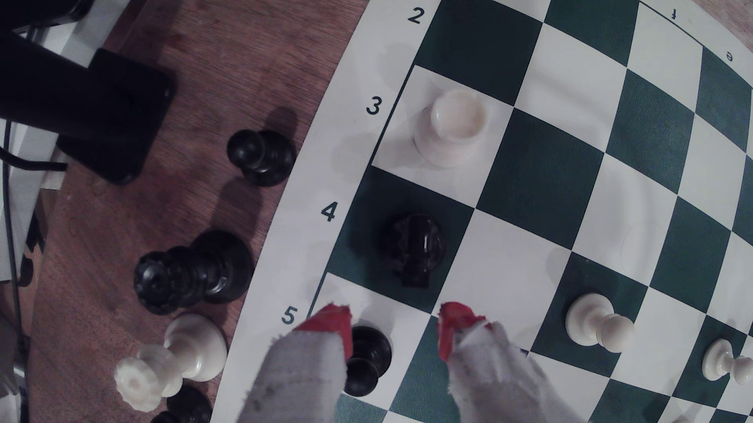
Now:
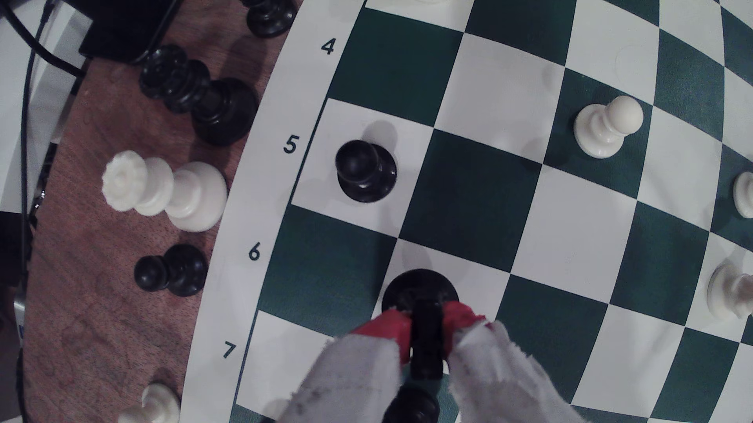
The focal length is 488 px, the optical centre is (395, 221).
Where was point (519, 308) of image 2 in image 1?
out of view
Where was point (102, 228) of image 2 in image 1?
[103, 349]
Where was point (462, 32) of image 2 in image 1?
[474, 207]
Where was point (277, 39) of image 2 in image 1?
[273, 190]
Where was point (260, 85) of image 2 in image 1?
[256, 243]
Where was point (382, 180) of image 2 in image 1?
[379, 369]
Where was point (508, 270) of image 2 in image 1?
out of view
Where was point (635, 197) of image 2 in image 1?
[610, 374]
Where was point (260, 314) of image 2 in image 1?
out of view
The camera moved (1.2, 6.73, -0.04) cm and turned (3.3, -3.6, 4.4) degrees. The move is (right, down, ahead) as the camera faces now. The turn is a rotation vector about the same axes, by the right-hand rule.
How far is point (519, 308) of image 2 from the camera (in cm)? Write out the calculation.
Match in image 1: out of view, so can't triangulate
Depth ≈ 14.8 cm
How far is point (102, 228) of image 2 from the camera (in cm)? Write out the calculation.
Match in image 1: (103, 349)
Lens distortion: too large to triangulate
Depth ≈ 16.0 cm
